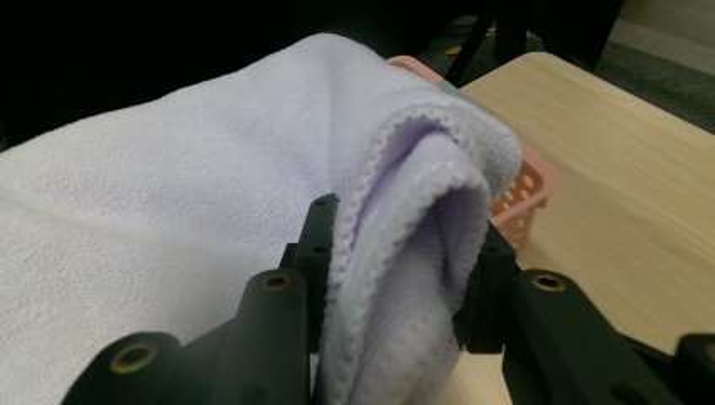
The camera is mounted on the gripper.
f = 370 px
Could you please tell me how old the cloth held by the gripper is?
I can't tell its age from the photo.
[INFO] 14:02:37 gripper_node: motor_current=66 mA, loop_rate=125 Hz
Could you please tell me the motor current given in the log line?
The motor current in the log line is 66 mA.
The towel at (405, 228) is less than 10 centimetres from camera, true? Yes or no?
yes
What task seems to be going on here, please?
Picking up or moving a towel
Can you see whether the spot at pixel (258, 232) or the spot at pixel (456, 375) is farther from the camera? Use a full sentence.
Comparing the spot at pixel (456, 375) and the spot at pixel (258, 232), the more distant object is the spot at pixel (456, 375).
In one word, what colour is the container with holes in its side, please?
Pink
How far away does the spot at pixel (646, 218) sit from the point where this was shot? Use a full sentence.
The distance from the camera to the spot at pixel (646, 218) is 28.7 centimetres.
